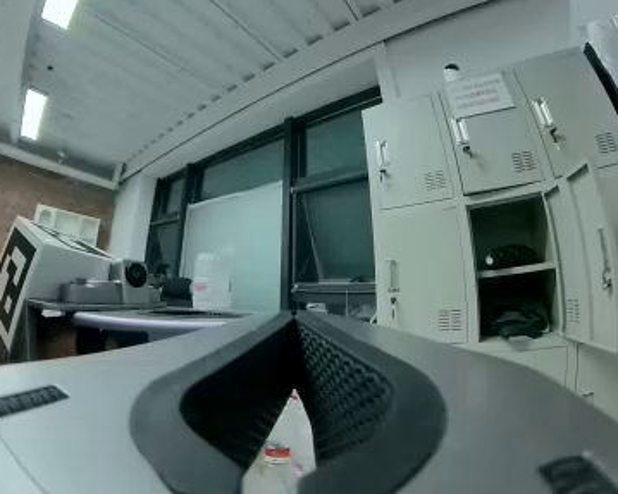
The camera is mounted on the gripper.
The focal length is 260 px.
The surface at x=443, y=140 sits 0.79 m from the camera.
In camera coordinates, the surface at x=157, y=102 has a depth of 2.22 m.
The z-distance from the camera to the surface at x=212, y=19 is 1.32 m.
From the look of it, the surface at x=434, y=16 is 1.16 m from the camera.
From the lens, the surface at x=241, y=185 is about 2.62 m away.
Taking depth into account, the surface at x=241, y=185 and the surface at x=443, y=140 are 2.19 m apart.
Measured from the camera, the surface at x=329, y=350 is 0.10 m away.
Along the camera's viewing axis, the surface at x=338, y=178 is 1.88 m out.
